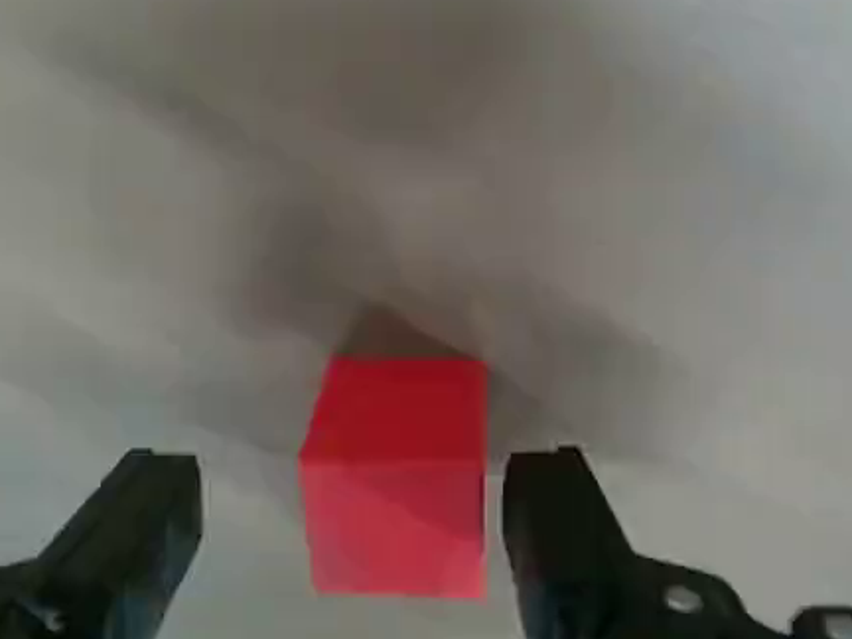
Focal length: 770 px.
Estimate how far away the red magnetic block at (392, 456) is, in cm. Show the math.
Physical size ~ 4.6 cm
Edges: (391, 592), (394, 359)
Size in pixels = sqrt((394 - 391)**2 + (592 - 359)**2) = 233 px
Depth = focal length * physical size / size in pixels = 770 * 4.6 / 233 = 15.2 cm
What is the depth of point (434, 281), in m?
0.159
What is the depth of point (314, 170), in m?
0.151
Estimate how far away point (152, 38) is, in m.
0.142
